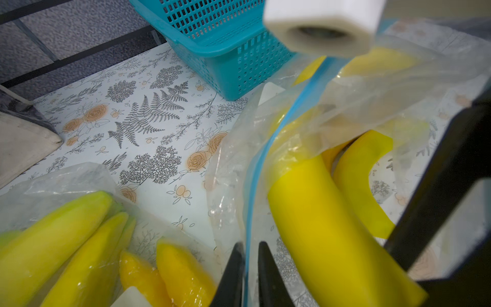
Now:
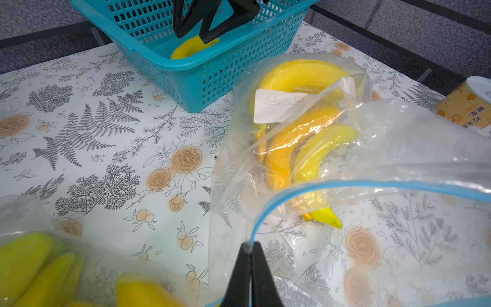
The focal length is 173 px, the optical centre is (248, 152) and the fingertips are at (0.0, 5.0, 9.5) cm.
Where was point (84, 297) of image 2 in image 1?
[134, 250]
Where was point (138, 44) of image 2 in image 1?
[184, 37]
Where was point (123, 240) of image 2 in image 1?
[165, 210]
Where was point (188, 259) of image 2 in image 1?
[216, 235]
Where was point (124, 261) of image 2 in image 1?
[164, 227]
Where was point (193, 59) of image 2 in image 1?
[228, 44]
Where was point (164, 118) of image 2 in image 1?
[204, 106]
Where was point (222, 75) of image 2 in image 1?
[258, 62]
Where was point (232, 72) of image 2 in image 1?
[268, 58]
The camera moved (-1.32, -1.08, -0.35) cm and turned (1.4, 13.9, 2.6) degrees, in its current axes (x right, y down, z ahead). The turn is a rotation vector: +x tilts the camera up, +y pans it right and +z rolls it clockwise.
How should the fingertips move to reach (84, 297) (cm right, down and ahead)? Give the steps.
Same point in image 1: (134, 250)
Lens distortion: small
With the camera's turn undone = (134, 250) rotated by (-1.4, -13.9, -2.6) degrees = (64, 287)
Shift in x = 64 - 84 = -20 px
Pixels from centre = 64 - 248 = -184 px
Depth = (focal length * move right - pixels from centre * move ahead) / shift = (173 * (-1.32) - (-184) * (-0.35)) / (-20) = (-228.36 - 64.4) / (-20) = -292.76 / (-20) = 14.6 cm
Right of the camera ~ -13.9 cm
Down from the camera ~ 11.5 cm
From the fingertips = (right, down, depth) - fingertips = (-13.9, 11.5, 14.6) - (0.0, 5.0, 9.5) = (-13.9, 6.5, 5.1) cm
Is that point where the fingertips would close? no
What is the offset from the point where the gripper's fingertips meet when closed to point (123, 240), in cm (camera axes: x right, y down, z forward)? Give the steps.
Same point in image 1: (165, 210)
Lens distortion: small, but non-square pixels can throw off triangulation
Depth ~ 18.1 cm
Right of the camera ~ -13.1 cm
Down from the camera ~ 8.7 cm
From the fingertips = (right, down, depth) - fingertips = (-13.1, 8.7, 18.1) - (0.0, 5.0, 9.5) = (-13.1, 3.7, 8.6) cm
Is that point where the fingertips would close? no
